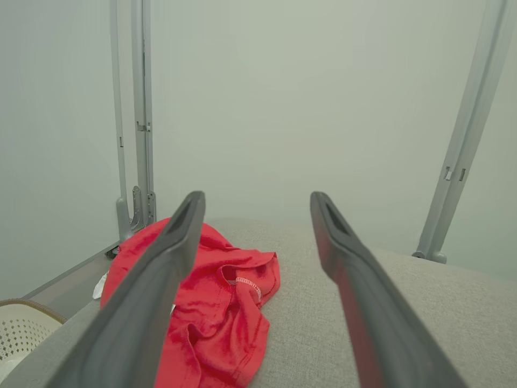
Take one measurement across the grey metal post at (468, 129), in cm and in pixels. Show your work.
Real size: about 7.1 cm
Edges: (455, 125), (481, 133)
Size in pixels = sqrt((481 - 455)^2 + (133 - 125)^2) = 27 px
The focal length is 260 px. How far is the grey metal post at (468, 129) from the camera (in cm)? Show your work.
Distance from the camera = focal length * real size / size in pixels = 260 * 7.1 / 27 = 68.4 cm
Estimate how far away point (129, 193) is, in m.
0.99
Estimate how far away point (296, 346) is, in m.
0.30
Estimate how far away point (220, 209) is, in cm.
98.7
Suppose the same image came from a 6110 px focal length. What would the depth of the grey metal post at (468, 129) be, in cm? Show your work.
Distance from the camera = focal length * real size / size in pixels = 6110 * 7.1 / 27 = 1606.7 cm
